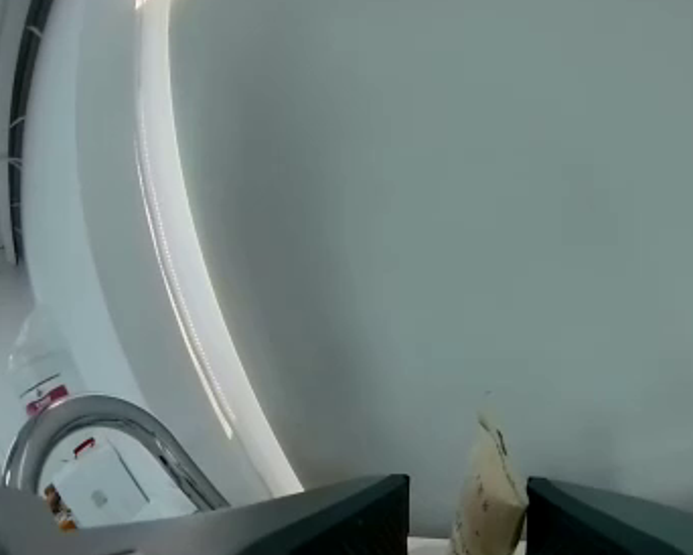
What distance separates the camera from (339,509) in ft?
0.214

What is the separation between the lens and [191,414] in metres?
0.470

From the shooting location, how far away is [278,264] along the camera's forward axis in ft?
1.377

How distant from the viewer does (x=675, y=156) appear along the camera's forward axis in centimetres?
14.6

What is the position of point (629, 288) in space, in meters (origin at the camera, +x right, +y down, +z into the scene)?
(0.229, 0.000, 0.182)

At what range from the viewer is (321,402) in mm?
429

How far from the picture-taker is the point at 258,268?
1.465 feet

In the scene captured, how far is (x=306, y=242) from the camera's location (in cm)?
38.2

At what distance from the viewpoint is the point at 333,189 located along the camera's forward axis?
34.7 cm

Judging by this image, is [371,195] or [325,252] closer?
[371,195]

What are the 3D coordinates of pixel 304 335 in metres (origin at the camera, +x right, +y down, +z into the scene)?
(-0.056, 0.074, 0.417)

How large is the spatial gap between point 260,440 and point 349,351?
0.289 m

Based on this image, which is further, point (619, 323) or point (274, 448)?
point (274, 448)

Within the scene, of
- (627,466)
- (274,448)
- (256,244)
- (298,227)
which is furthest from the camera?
(274,448)

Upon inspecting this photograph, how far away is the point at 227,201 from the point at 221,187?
0.026 meters

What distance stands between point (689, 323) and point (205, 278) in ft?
2.127

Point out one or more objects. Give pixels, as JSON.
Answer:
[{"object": "wrapped toothbrush", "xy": [477, 531]}]

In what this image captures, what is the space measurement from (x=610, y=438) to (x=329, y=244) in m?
0.375
